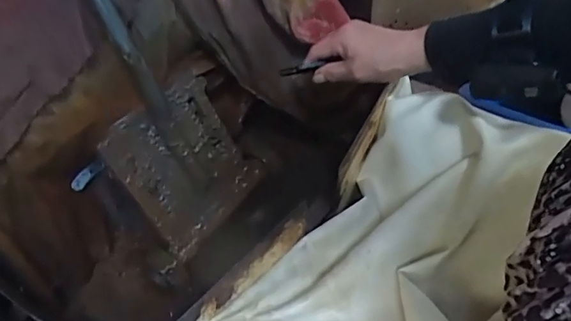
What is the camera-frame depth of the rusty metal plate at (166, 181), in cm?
59.1
